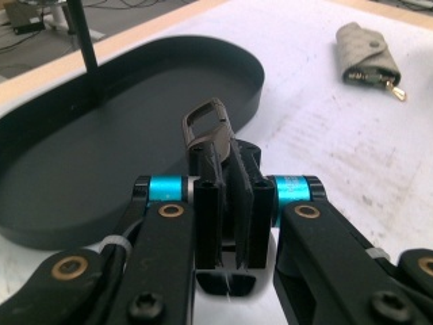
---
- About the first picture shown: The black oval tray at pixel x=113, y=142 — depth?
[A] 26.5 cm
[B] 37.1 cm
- A
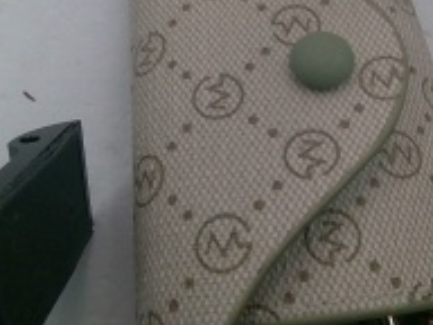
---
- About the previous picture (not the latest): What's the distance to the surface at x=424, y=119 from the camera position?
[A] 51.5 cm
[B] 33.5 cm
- B
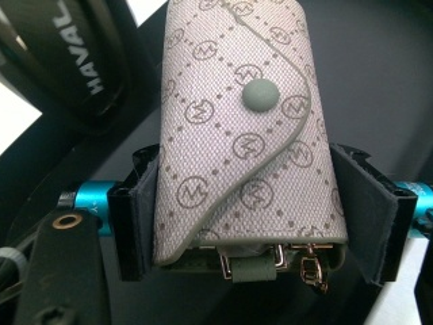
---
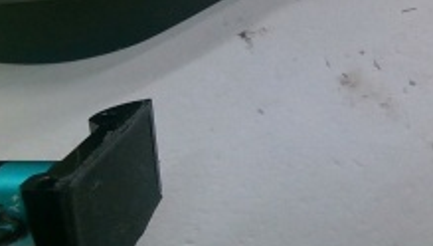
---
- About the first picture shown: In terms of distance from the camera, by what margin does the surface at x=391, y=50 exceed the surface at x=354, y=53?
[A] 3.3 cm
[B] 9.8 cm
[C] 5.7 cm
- B
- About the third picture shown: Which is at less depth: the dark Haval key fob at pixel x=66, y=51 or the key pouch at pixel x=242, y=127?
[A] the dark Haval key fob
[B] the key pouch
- B
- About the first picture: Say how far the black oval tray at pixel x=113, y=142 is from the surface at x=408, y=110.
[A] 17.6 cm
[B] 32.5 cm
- B
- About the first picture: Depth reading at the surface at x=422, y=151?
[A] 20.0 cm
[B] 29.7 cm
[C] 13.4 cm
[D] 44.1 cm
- B
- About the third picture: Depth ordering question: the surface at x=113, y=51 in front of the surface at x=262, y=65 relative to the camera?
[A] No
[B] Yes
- A
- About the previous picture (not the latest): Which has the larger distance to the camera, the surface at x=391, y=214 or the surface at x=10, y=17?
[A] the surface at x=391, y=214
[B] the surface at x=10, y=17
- B
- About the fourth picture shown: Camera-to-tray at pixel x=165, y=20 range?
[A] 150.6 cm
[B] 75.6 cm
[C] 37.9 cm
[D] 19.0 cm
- D
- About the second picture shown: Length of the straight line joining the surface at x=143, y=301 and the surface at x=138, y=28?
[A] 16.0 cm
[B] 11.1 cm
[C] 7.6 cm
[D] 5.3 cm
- D
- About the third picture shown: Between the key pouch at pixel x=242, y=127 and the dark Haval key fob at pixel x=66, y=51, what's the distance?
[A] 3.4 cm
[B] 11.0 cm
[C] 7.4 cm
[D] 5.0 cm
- C
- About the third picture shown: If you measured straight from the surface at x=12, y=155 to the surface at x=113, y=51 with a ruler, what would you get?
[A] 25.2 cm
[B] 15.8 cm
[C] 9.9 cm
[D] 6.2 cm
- D
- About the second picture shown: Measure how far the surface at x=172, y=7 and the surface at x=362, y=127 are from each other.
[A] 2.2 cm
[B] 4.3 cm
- B
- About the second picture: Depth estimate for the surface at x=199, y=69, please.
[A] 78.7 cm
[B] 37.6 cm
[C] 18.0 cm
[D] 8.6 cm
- D
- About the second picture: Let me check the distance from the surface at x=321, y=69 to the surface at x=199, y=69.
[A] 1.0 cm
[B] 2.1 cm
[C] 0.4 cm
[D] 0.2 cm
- B
